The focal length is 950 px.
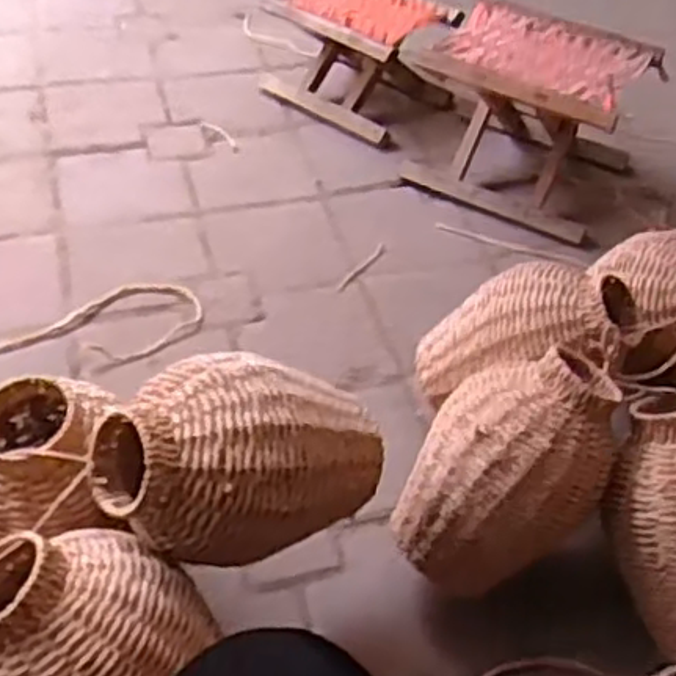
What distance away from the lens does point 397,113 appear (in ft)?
5.618

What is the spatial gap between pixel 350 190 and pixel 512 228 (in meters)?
0.279

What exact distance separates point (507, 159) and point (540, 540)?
88.4 centimetres

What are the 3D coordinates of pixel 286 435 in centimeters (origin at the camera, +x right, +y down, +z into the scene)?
(-4.1, 7.8, 77.5)

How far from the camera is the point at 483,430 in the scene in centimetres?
89.8

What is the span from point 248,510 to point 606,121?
2.843 ft

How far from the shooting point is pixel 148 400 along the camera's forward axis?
30.94 inches

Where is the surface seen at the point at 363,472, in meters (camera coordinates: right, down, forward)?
(0.024, 0.126, 0.892)

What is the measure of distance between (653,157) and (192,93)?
0.858 meters

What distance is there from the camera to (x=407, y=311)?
135.2 cm

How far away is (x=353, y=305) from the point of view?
1.375m

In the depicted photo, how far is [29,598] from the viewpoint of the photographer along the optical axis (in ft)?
2.321

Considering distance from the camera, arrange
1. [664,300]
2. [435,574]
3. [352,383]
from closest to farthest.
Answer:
[435,574]
[664,300]
[352,383]

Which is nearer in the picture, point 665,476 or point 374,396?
point 665,476

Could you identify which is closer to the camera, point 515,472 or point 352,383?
point 515,472

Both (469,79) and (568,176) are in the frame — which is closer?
(469,79)

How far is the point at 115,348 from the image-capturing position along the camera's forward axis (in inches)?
50.16

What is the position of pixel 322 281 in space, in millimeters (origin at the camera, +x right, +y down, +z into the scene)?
(-23, -84, 1419)

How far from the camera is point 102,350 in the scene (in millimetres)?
1258

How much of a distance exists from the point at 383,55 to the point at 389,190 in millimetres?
221

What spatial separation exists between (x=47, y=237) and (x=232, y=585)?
2.215ft

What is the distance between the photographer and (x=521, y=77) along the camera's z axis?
1394 mm

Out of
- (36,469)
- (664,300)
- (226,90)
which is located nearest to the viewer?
(36,469)
